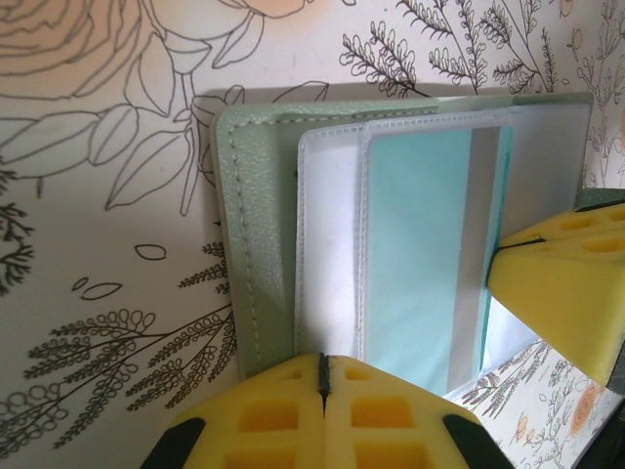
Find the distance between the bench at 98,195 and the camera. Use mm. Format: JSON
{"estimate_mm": 61}
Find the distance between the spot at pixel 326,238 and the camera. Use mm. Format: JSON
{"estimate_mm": 86}
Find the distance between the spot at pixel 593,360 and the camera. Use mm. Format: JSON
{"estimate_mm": 95}
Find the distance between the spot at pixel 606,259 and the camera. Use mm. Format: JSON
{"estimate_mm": 93}
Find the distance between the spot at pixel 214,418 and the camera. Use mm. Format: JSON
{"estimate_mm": 63}
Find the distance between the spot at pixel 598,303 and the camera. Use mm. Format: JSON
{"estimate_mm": 92}
